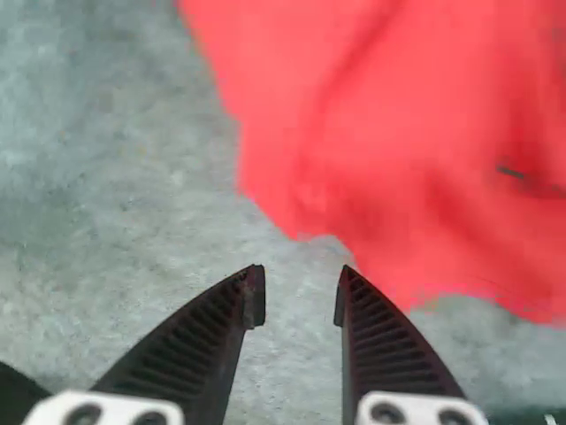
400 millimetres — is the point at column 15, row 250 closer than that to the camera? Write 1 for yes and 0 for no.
1
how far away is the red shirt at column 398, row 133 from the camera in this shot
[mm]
Close to 177 millimetres.
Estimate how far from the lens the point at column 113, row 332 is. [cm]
The camera is 23.5 centimetres from the point at column 113, row 332.
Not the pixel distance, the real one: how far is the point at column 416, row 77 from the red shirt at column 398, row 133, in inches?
I'd say 0.9 inches.
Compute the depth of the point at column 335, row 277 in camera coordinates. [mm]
I'd say 213 millimetres.
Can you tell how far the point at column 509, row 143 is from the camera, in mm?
179 millimetres.
